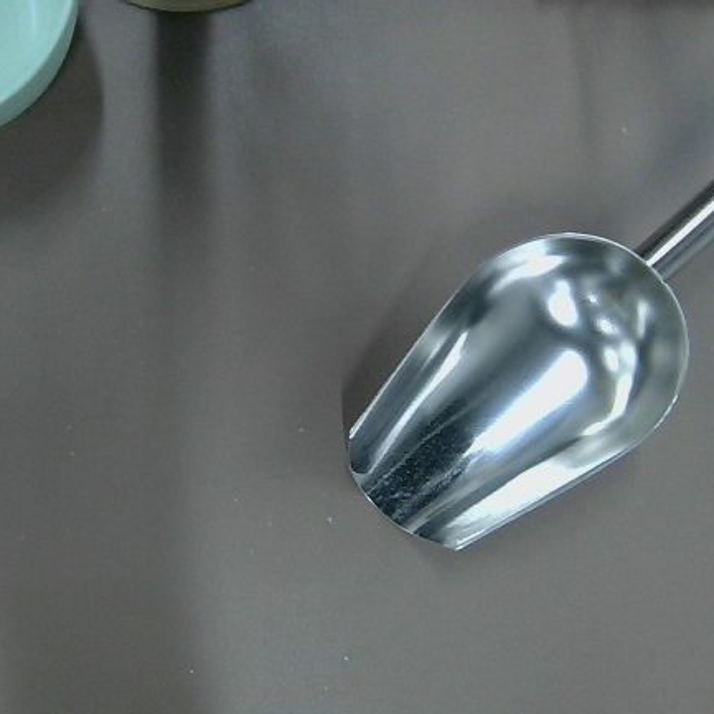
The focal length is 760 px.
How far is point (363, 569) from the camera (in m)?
0.35
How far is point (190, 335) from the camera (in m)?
0.35
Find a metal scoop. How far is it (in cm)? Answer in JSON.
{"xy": [523, 388], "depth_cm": 33.0}
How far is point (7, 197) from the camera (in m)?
0.35
